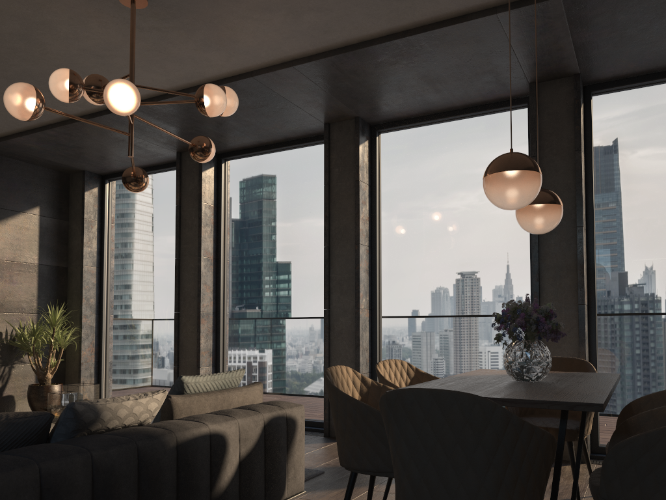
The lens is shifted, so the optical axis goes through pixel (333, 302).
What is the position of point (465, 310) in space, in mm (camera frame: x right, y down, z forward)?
(1183, 73, 5135)

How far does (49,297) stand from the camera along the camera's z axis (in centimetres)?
711

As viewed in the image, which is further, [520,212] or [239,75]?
[239,75]

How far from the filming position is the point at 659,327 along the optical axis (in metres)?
4.41

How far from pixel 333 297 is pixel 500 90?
231 cm

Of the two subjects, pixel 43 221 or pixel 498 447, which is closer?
pixel 498 447

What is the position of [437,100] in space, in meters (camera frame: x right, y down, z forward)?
(0.91, -1.76, 5.02)

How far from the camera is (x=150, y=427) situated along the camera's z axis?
244 centimetres

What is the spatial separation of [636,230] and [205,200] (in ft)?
13.9

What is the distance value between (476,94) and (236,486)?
3801 millimetres

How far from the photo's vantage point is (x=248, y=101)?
16.6 feet

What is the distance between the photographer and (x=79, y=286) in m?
7.21

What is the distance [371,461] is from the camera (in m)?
2.45

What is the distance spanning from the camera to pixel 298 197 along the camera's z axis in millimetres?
6034

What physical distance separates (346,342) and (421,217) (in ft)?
4.45

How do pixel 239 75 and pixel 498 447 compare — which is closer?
pixel 498 447

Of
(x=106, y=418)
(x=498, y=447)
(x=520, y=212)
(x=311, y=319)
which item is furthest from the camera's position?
(x=311, y=319)

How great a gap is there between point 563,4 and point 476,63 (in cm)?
86

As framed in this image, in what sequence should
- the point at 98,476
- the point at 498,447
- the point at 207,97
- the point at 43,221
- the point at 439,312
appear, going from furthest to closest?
1. the point at 43,221
2. the point at 439,312
3. the point at 207,97
4. the point at 98,476
5. the point at 498,447

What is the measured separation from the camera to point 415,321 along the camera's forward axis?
536cm

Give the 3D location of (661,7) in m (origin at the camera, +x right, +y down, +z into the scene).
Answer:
(2.04, -1.83, 3.57)

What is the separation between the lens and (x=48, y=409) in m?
4.27

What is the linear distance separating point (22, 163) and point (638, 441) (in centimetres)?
714
